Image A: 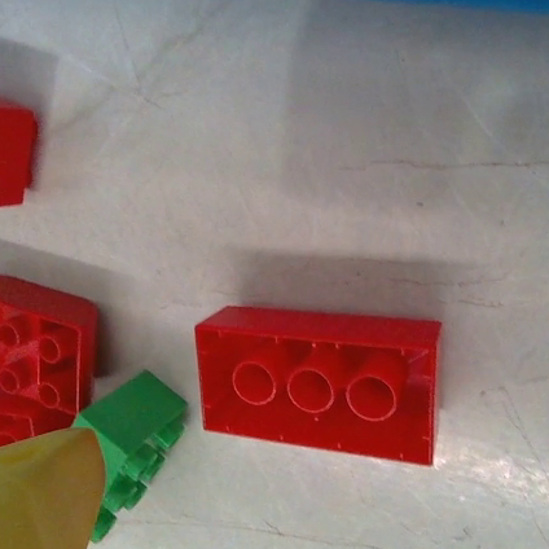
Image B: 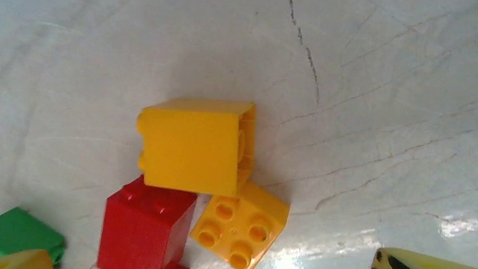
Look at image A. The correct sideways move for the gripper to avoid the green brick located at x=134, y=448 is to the right.
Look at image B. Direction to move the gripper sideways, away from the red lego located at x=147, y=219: right.
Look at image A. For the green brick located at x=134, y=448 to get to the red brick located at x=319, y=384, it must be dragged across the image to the right.
